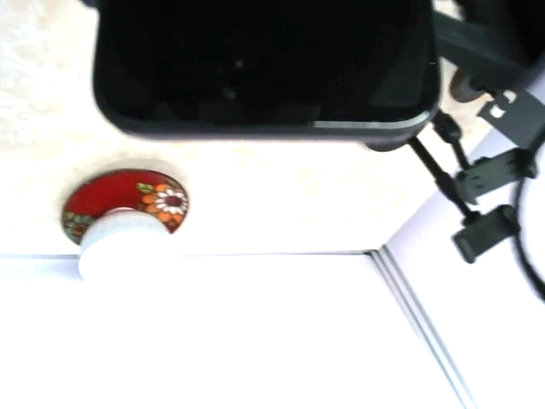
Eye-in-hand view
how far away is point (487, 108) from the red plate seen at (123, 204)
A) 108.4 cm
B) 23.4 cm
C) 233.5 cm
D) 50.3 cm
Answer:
D)
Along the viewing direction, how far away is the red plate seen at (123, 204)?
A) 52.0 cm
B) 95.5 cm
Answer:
A)
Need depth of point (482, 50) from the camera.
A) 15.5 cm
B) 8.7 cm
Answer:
A)
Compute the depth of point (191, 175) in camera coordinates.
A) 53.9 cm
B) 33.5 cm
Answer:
A)
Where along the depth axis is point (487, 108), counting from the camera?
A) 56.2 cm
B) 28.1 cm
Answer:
A)
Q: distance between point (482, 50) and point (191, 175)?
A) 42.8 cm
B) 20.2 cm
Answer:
A)
